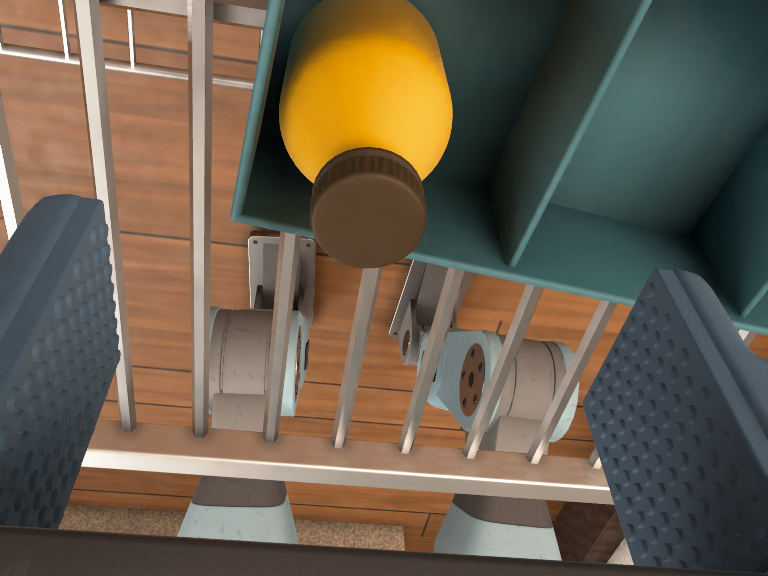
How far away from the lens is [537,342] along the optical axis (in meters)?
0.887

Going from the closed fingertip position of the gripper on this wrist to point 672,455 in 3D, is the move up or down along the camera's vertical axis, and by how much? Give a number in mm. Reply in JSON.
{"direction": "down", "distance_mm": 22}

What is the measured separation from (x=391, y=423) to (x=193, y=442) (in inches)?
52.99

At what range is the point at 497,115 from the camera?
0.780 ft

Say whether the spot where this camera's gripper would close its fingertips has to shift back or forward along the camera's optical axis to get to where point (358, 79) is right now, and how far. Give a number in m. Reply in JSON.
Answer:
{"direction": "forward", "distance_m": 0.039}

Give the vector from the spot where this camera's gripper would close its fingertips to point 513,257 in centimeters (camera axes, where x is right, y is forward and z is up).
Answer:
(4.2, 8.6, 1.4)

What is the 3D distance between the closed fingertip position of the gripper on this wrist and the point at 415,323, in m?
1.195

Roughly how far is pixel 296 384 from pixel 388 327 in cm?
64.3

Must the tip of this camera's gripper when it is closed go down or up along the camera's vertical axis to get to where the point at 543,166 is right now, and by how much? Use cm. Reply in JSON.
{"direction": "up", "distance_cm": 4.1}

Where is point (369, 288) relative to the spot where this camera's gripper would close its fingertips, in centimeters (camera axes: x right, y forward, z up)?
(-0.4, 15.9, 0.5)

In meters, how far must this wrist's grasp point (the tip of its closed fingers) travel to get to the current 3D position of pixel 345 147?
0.049

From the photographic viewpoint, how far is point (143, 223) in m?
1.279

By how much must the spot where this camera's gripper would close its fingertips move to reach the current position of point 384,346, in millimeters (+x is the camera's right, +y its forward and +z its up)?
(3, 1369, -121)

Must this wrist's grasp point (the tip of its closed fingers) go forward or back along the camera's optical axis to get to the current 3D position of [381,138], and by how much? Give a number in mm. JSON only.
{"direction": "forward", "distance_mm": 32}

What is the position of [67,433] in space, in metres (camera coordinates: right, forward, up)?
(-0.048, 0.107, -0.022)

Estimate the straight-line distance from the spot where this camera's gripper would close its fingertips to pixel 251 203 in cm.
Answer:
8.9

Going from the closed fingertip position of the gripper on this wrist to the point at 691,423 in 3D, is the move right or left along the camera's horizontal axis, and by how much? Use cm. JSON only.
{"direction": "right", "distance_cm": 4.9}

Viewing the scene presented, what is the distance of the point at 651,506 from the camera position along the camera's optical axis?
0.116m

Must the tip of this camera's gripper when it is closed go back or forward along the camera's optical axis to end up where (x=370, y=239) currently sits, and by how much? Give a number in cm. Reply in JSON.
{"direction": "forward", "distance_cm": 2.5}

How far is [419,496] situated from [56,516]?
183.8 centimetres
